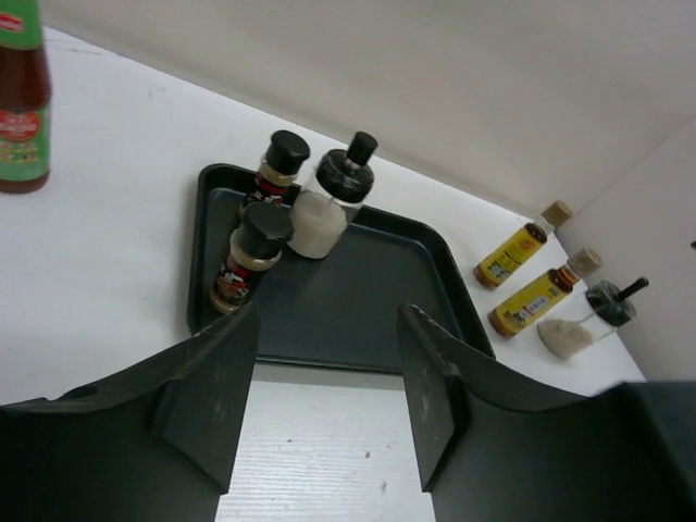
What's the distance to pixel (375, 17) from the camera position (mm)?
About 578 millimetres.
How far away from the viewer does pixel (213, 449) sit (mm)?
It's about 102 millimetres away.
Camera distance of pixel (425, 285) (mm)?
546 millimetres or so.
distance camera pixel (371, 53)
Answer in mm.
Roughly 615 millimetres from the viewpoint.
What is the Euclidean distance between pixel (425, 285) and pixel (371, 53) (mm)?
Just about 348 millimetres.
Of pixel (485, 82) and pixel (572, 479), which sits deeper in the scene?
Pixel (485, 82) is farther.
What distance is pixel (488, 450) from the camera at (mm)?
Depth: 61 millimetres.
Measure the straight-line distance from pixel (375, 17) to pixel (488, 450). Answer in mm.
635 millimetres
